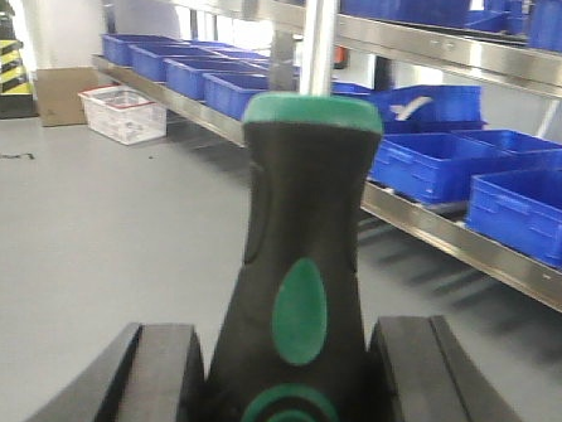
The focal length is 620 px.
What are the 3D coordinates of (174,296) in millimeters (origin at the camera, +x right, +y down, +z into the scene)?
(-362, 293, 2134)

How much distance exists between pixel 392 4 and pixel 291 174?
240.3 cm

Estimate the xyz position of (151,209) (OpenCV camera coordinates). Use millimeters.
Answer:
(-570, -5, 2761)

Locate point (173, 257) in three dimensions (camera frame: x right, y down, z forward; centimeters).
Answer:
(-41.0, 17.8, 238.3)

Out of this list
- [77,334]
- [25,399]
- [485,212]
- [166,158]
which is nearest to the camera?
[25,399]

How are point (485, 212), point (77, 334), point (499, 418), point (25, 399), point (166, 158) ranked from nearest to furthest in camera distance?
1. point (499, 418)
2. point (25, 399)
3. point (485, 212)
4. point (77, 334)
5. point (166, 158)

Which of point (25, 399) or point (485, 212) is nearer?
point (25, 399)

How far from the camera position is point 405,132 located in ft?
8.193

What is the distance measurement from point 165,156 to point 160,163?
0.093 metres

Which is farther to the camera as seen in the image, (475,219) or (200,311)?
(200,311)

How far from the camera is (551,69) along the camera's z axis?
1.465 meters

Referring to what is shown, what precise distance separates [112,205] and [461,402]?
110.81 inches

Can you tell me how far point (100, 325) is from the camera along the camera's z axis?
1.980 m

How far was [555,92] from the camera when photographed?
1.458 metres

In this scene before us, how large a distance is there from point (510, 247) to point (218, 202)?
1.443 metres

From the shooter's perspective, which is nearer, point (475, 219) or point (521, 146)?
point (475, 219)

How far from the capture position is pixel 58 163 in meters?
3.262

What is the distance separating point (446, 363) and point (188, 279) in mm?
2181

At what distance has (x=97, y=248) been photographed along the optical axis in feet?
7.979

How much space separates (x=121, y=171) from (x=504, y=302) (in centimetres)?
195.3

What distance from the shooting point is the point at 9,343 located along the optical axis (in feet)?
6.210

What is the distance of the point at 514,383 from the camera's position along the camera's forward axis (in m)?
1.752

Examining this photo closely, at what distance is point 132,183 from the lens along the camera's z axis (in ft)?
9.944
